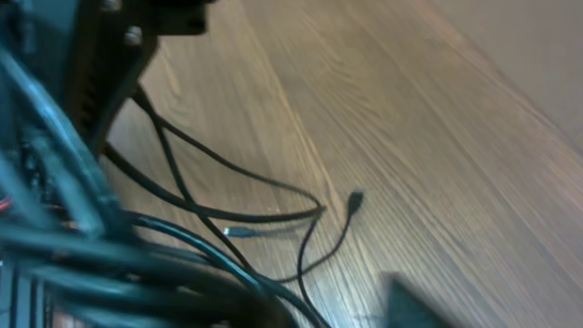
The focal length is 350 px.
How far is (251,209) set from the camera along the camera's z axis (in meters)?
0.460

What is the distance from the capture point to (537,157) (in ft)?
1.694

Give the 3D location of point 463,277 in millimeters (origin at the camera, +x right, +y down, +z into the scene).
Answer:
(206, 136, 420)

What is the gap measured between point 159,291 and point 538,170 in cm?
57.9

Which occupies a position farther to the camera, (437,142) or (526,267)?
(437,142)

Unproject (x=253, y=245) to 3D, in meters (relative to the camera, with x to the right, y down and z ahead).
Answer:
(-0.048, 0.101, 0.434)

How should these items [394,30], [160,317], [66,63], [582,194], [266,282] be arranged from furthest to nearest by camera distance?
[394,30] > [582,194] > [266,282] > [66,63] > [160,317]

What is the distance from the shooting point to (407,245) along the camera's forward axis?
43.9cm

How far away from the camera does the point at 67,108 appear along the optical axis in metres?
0.097

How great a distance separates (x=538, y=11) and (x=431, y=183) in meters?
0.318

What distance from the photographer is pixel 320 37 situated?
2.149 feet

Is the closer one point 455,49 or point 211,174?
point 211,174

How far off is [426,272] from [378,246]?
63mm

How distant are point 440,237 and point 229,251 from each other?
0.879 feet

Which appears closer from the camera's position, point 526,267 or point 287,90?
point 526,267

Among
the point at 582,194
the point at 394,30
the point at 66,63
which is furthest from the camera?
the point at 394,30

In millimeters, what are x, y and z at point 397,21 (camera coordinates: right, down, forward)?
(210, -281, 686)

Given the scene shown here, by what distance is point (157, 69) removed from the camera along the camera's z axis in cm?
60.0

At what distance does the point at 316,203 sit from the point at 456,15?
49.6cm

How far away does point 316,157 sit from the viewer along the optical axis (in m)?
0.507

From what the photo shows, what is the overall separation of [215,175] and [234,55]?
254 millimetres

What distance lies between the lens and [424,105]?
56.7 centimetres

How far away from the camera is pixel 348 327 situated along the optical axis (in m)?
0.386
